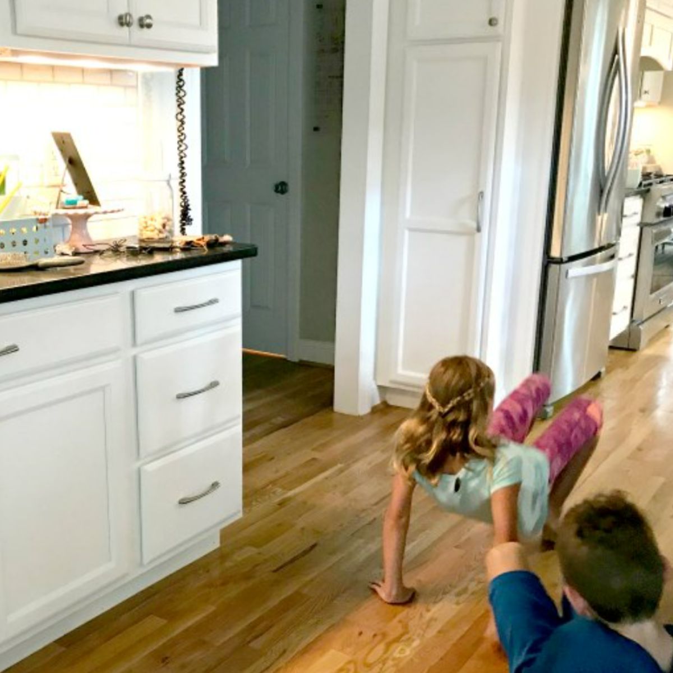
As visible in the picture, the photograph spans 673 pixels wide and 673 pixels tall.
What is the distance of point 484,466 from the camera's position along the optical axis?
7.11 feet

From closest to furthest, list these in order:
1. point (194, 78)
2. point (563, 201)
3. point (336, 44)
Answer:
point (194, 78) < point (563, 201) < point (336, 44)

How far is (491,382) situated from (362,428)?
5.50 feet

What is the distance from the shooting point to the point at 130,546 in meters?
2.25

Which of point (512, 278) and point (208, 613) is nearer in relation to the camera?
point (208, 613)

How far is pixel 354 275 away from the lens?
149 inches

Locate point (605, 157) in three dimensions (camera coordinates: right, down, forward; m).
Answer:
(1.23, -0.82, 3.91)

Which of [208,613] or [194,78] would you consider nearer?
[208,613]

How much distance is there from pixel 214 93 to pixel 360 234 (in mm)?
1603

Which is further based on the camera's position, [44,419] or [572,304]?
[572,304]

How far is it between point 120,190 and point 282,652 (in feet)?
5.01

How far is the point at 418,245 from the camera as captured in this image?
12.3 feet

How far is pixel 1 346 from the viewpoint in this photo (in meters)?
1.80

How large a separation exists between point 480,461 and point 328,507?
0.91 m

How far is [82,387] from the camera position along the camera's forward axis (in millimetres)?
2021

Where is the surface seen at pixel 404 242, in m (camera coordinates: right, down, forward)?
(0.30, -0.41, 3.78)

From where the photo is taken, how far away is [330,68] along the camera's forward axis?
444 centimetres

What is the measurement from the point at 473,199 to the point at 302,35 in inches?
59.3

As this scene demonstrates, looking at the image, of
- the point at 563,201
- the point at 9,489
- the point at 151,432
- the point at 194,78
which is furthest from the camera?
the point at 563,201

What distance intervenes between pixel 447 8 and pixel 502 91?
41 centimetres

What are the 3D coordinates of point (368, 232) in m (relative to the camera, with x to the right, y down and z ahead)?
(0.14, -0.45, 3.73)

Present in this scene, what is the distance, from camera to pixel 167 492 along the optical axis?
91.7 inches

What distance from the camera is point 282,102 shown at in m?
4.57
